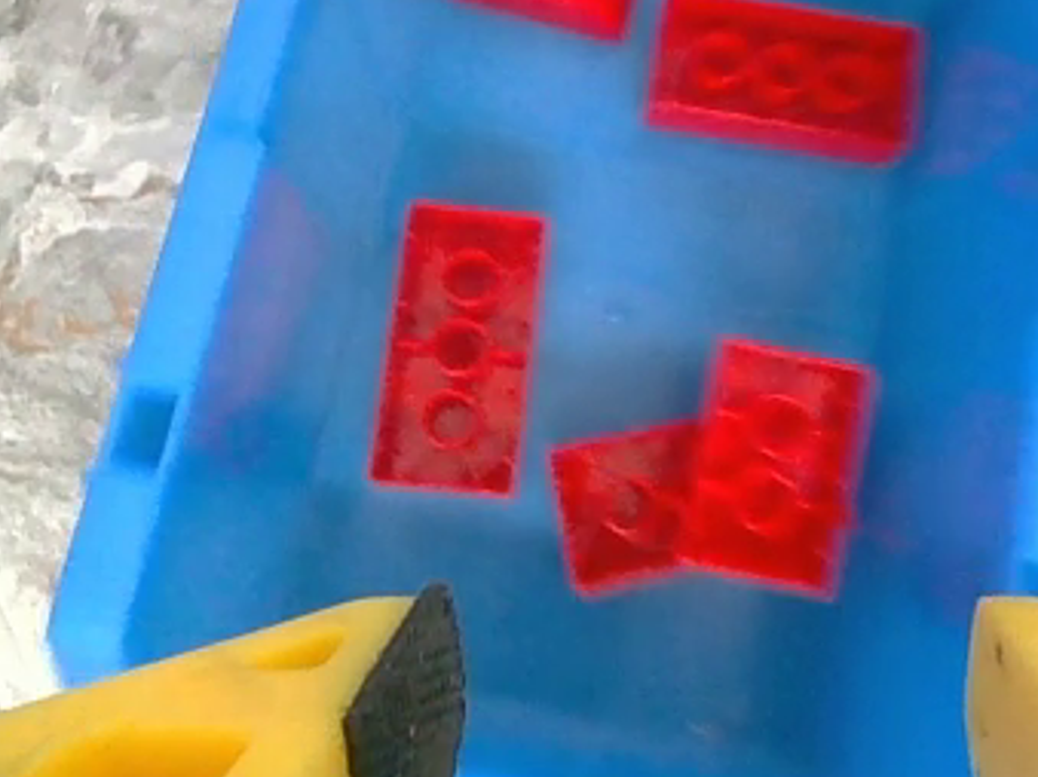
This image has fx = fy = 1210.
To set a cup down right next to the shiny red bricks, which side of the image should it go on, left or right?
Right.
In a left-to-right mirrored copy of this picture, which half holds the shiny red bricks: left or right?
Left.
